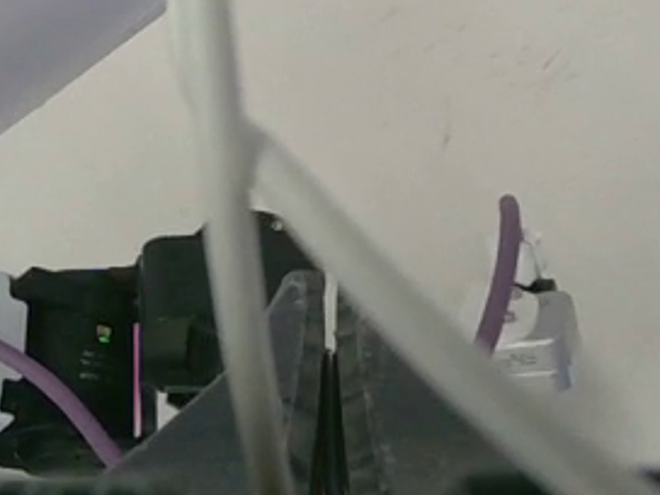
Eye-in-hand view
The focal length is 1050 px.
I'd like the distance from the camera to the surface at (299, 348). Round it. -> About 11 cm
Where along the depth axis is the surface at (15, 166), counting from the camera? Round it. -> About 80 cm
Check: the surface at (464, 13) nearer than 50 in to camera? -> Yes
